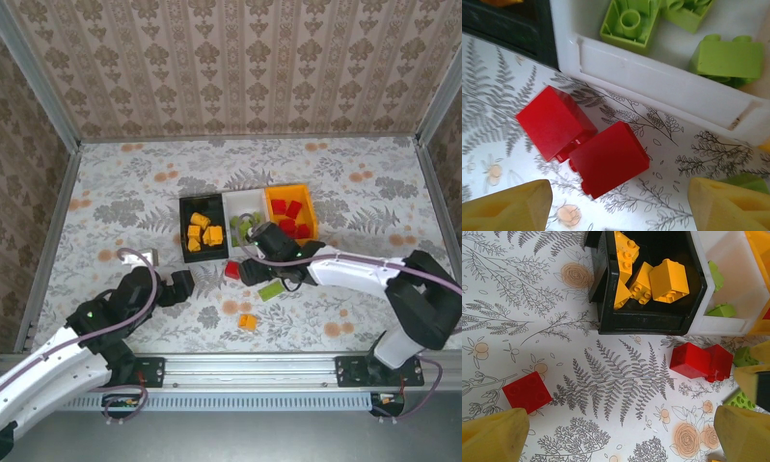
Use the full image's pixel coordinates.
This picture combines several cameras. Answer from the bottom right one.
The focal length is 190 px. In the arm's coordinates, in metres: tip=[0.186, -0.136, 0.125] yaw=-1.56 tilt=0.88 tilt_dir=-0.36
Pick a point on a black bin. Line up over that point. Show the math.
Black bin: at (644, 322)
Where the gripper would land: (576, 416)
Gap right in the image ≈ 0.065 m
Gap up in the image ≈ 0.100 m
Image right, in the arm's axes = (cos(yaw), sin(yaw)) = (cos(-1.56), sin(-1.56)) = (0.011, -1.000)
Image up, in the arm's axes = (-sin(yaw), cos(yaw)) = (1.000, 0.011)
Move = gap right × image right + gap up × image up = 0.065 × (0.011, -1.000) + 0.100 × (1.000, 0.011) = (0.101, -0.064) m
New position = tip + move = (0.186, -0.136) + (0.101, -0.064) = (0.287, -0.200) m
Distance to move = √(0.101² + (-0.064)²) = 0.120 m
Lined up already (within 0.02 m)? 0.120 ≥ 0.02, so no
